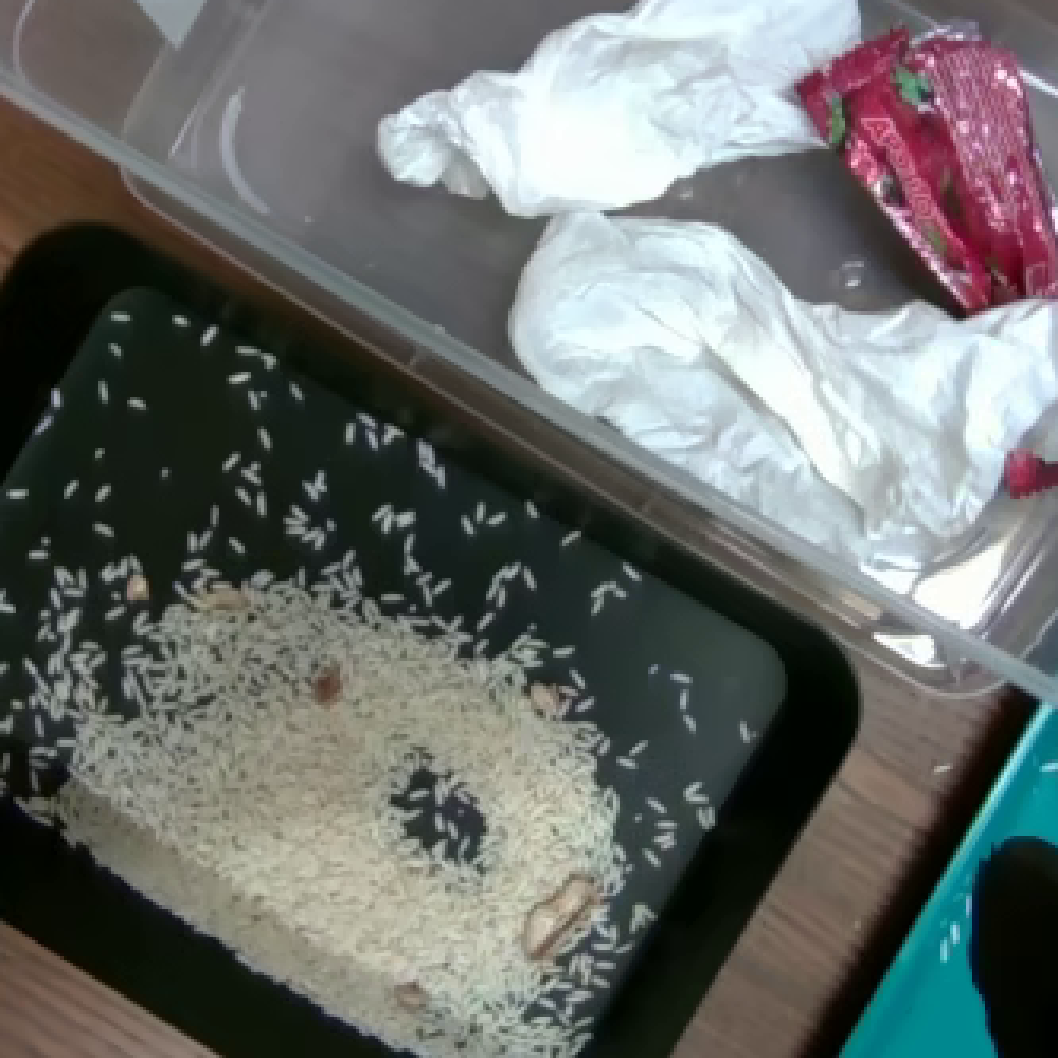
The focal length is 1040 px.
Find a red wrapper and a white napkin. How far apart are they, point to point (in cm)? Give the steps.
Red wrapper: at (916, 100), depth ≈ 28.1 cm
White napkin: at (649, 96), depth ≈ 29.0 cm
Gap across the image ≈ 7.2 cm
Depth gap = 29.0 - 28.1 = 0.9 cm
Total distance = √(gap across the image² + depth gap²) = √(7.2² + 0.9²) = 7.3 cm
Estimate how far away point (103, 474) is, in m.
0.33
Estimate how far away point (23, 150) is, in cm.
33.4
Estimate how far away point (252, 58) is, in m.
0.32
